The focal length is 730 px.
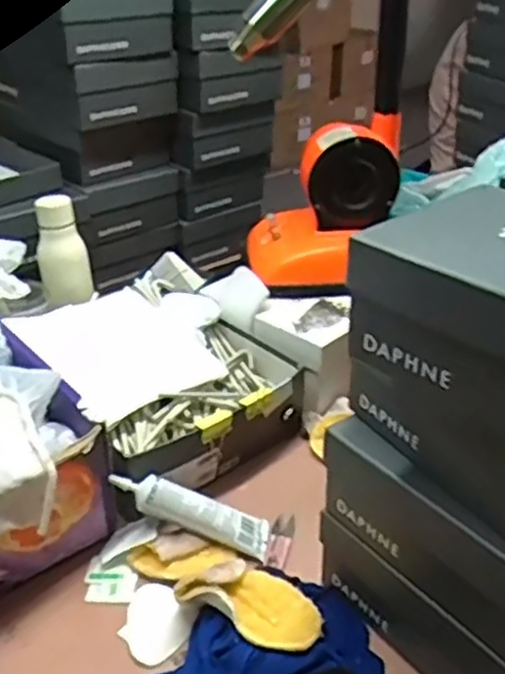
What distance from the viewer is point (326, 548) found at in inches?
27.27

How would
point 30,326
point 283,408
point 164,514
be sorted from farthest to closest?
1. point 30,326
2. point 283,408
3. point 164,514

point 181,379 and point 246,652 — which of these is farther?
point 181,379

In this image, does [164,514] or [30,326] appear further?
[30,326]

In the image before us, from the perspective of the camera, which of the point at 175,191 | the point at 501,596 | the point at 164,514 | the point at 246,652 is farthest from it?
the point at 175,191

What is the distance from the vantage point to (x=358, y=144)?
3.007ft

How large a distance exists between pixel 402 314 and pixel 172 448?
1.208ft

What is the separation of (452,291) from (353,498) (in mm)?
258

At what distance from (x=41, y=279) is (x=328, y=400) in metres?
0.43

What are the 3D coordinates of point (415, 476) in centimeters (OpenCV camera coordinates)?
(12.5, 10.6, 55.8)

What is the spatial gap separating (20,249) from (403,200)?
63.2 cm

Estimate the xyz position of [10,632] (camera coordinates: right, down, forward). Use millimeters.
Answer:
(-224, 274, 686)

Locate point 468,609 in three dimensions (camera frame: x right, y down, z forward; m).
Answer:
(0.162, 0.203, 0.547)

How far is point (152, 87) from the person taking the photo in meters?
1.11

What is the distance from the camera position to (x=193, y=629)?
66.6 centimetres

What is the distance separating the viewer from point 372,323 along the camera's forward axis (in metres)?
0.50

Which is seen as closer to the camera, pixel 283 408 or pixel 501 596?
pixel 501 596

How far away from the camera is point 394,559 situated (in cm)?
60.8

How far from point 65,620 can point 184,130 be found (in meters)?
0.77

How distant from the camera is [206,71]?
111.6 centimetres

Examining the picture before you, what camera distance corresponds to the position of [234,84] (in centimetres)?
116.2

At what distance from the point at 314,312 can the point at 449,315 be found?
0.50 metres

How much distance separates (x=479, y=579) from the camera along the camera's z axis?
52.3cm
